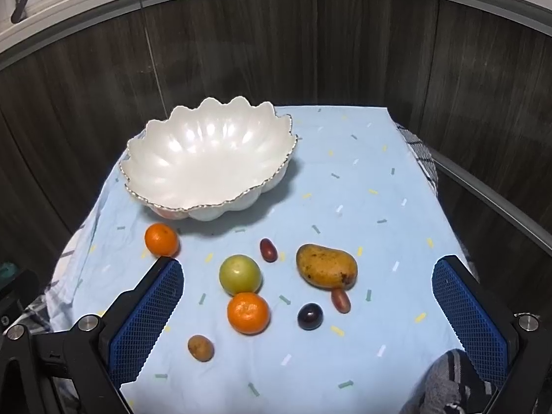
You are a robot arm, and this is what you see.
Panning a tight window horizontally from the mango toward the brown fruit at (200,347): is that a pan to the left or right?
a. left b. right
a
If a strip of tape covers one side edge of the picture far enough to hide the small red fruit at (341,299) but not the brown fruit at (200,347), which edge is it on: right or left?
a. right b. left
a
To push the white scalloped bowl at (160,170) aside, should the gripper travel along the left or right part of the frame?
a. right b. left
b
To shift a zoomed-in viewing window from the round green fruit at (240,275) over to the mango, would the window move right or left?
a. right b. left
a
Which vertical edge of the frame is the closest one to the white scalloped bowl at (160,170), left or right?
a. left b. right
a
